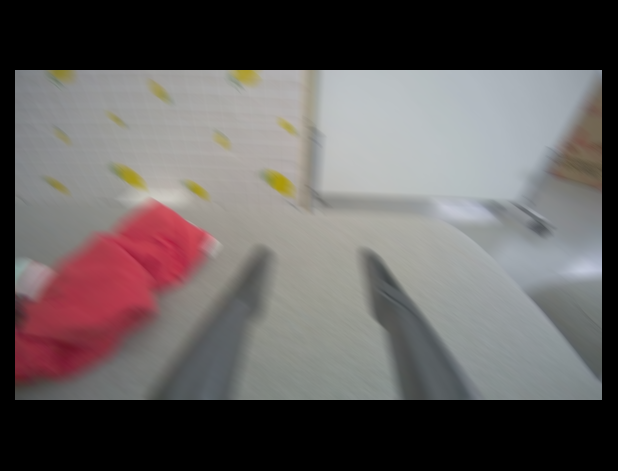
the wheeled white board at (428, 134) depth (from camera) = 0.999 m
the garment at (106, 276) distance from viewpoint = 0.190 m
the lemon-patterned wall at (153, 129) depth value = 0.781 m
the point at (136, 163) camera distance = 0.850 m
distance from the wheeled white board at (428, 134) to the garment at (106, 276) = 1.182 m
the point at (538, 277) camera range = 0.892 m
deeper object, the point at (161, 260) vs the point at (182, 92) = the point at (182, 92)
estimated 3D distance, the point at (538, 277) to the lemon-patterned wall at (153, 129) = 1.605 m
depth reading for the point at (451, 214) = 1.269 m
